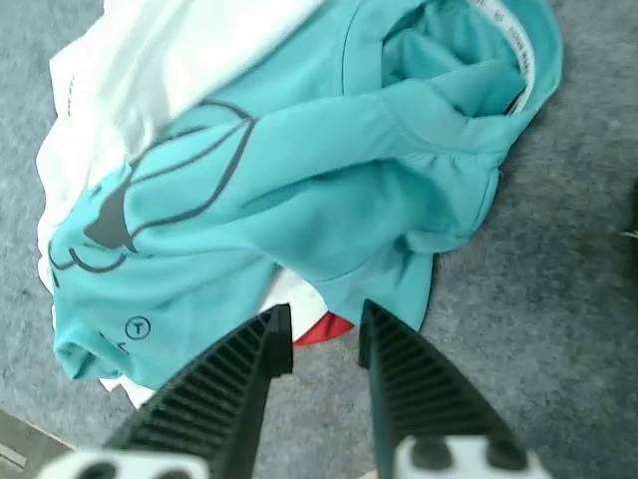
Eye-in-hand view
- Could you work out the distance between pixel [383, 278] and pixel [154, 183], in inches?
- 4.7 in
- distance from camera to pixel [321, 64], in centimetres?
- 21.3 cm
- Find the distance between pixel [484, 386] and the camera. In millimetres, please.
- 248 mm
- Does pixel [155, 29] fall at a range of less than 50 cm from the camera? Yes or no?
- yes
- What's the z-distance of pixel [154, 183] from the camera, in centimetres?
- 17.5 cm
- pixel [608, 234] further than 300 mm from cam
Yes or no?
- no
